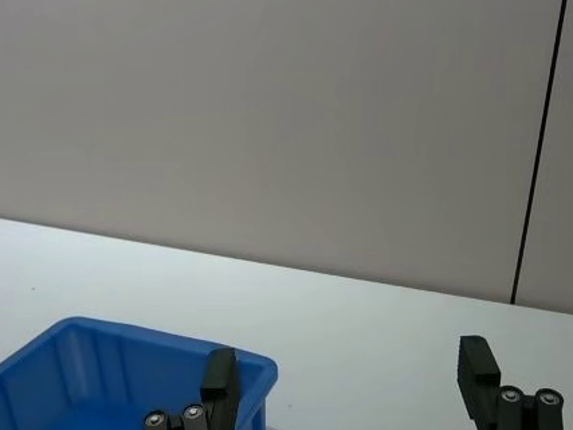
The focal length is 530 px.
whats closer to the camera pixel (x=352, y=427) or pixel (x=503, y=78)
pixel (x=352, y=427)
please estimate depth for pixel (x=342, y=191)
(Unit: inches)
approximately 22.2 inches
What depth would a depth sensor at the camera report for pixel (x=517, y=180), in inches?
approximately 19.4 inches
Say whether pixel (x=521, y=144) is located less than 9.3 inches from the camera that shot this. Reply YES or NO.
NO
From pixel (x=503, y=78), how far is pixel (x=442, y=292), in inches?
approximately 9.2 inches
